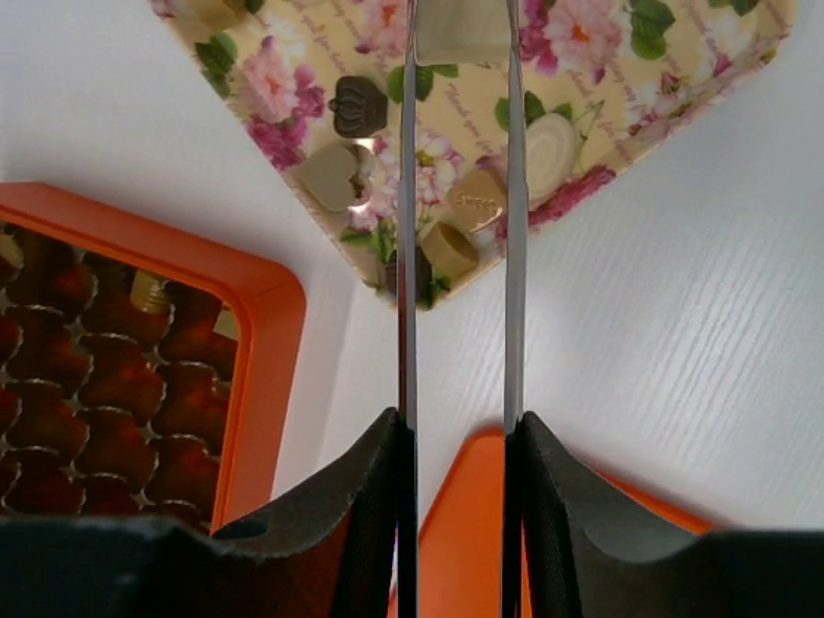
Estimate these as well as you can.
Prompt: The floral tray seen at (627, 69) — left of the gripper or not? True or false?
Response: False

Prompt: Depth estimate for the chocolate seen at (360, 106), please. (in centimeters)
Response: 24.9 cm

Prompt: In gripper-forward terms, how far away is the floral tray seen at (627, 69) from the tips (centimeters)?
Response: 16.3 cm

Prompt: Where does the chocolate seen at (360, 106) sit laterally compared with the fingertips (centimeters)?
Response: 4.7 cm left

